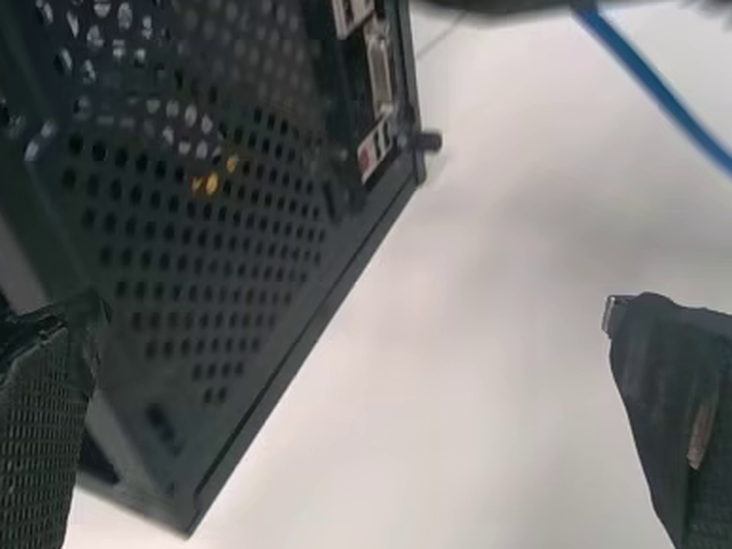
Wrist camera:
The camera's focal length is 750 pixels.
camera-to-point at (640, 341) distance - 3.8 in
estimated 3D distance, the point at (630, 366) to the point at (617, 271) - 7.4 in
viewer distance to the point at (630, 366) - 4.0 in
